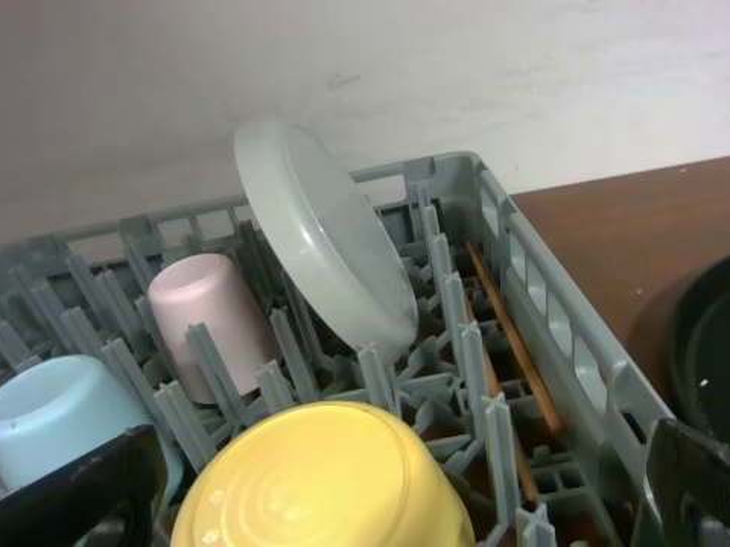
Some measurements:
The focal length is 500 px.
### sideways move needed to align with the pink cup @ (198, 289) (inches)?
Around 5.1 inches left.

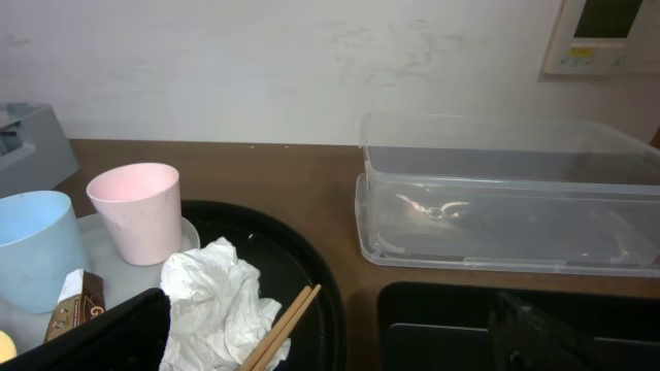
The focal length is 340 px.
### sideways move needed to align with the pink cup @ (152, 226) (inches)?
Around 6.4 inches left.

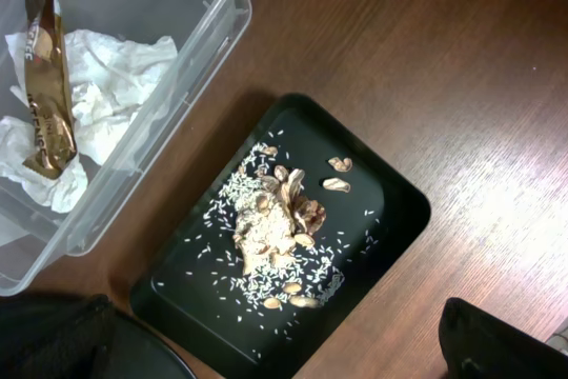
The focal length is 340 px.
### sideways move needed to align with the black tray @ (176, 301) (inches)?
Around 4.4 inches left.

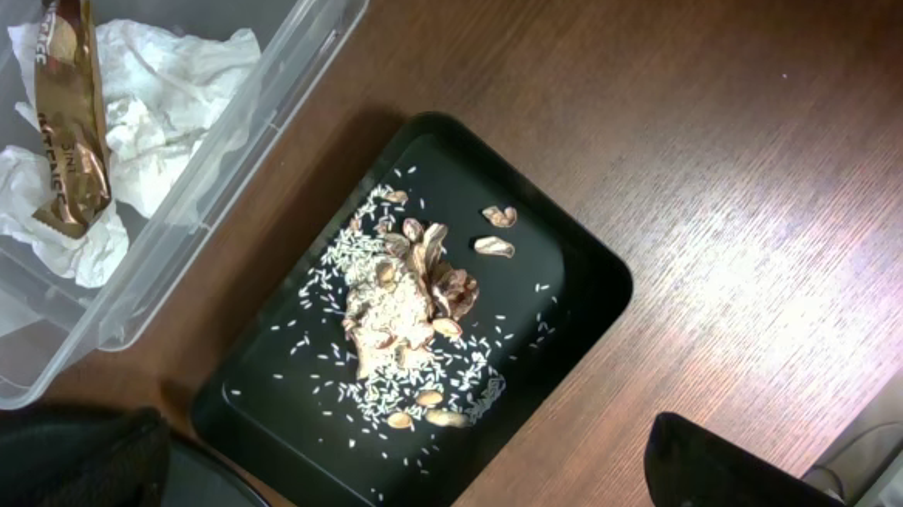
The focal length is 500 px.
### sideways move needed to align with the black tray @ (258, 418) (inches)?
Around 4.4 inches left.

